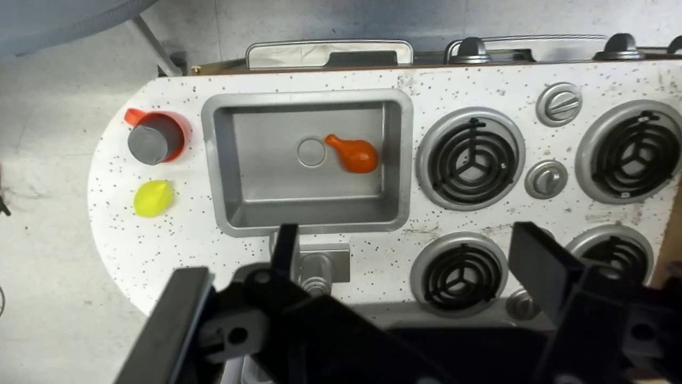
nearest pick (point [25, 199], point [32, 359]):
point [25, 199]
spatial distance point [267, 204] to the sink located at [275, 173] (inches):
1.8
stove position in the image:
[471, 159]
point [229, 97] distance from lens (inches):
18.4
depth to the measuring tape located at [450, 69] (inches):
Not in view.
